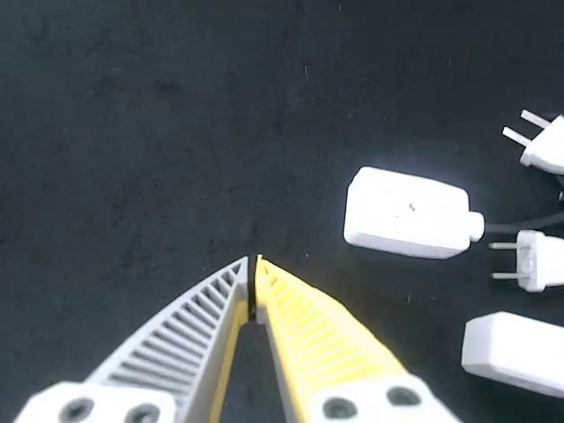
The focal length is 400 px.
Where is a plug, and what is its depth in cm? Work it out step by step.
Pixel: (539, 270)
Endpoints: (526, 230), (526, 290)
Apparent size = 290 - 230 = 60 px
True size ≈ 2.4 cm
Depth = focal length * true size / apparent size = 400 * 2.4 / 60 = 16.0 cm
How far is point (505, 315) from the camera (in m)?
0.146
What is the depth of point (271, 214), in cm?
18.6
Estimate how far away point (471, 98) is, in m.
0.207
